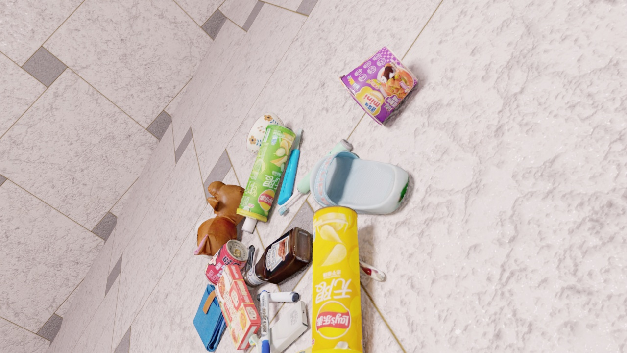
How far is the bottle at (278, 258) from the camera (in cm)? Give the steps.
Edges: (246, 284), (311, 235)
True size parallel to the image plane ≈ 15.6 cm
Size in the image = √((311 − 246)² + (284 − 235)²) = 81 px
Focal length ≈ 450 px
Distance = focal length × true size / size in the image = 450 × 15.6 / 81 = 86.7 cm
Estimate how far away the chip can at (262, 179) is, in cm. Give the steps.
Edges: (282, 125), (251, 218)
True size parallel to the image plane ≈ 22.0 cm
Size in the image = √((282 − 251)² + (218 − 125)²) = 98 px
Distance = focal length × true size / size in the image = 450 × 22.0 / 98 = 101.0 cm
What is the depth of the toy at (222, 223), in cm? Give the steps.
Edges: (229, 184), (212, 256)
True size parallel to the image plane ≈ 17.6 cm
Size in the image = √((229 − 212)² + (256 − 184)²) = 74 px
Distance = focal length × true size / size in the image = 450 × 17.6 / 74 = 107.0 cm
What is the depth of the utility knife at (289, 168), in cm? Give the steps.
Edges: (301, 130), (283, 204)
True size parallel to the image plane ≈ 17.3 cm
Size in the image = √((301 − 283)² + (204 − 130)²) = 76 px
Distance = focal length × true size / size in the image = 450 × 17.3 / 76 = 102.4 cm
